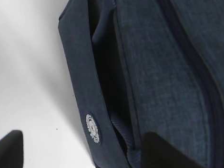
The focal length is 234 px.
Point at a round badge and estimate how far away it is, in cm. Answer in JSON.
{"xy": [93, 128], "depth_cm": 21.7}
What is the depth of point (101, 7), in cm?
15.7
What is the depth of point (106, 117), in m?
0.179
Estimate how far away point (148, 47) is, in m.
0.131
